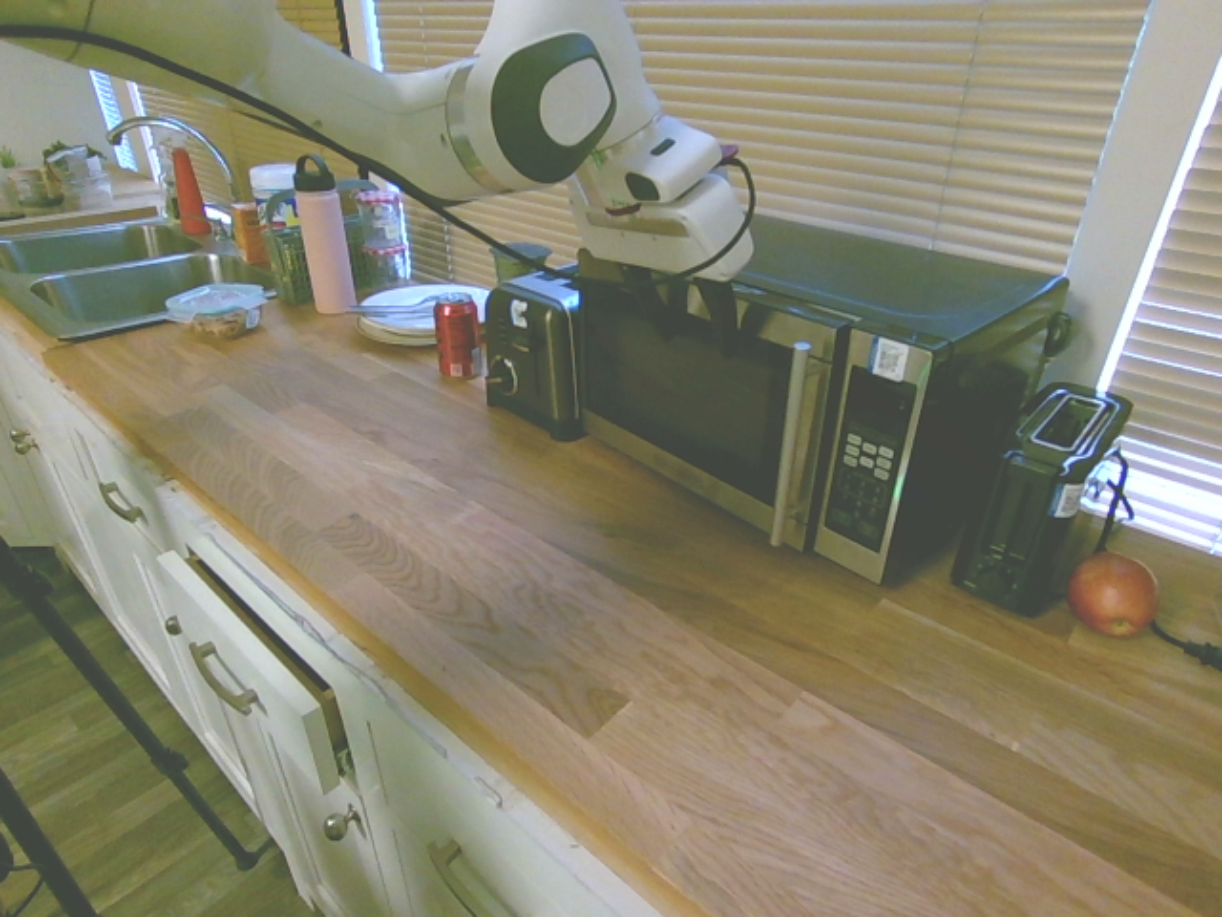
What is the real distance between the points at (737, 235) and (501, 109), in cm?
20.3
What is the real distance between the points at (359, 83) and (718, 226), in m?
0.273
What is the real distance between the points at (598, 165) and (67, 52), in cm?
33.7
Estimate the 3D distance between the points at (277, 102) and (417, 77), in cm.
11.4
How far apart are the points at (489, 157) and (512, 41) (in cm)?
7.3
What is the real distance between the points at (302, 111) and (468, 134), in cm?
10.7
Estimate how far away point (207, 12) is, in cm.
34.4
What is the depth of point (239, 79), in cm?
39.1
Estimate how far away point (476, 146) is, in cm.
49.8
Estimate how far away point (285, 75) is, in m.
0.469
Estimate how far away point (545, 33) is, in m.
0.494
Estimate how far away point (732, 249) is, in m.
0.580
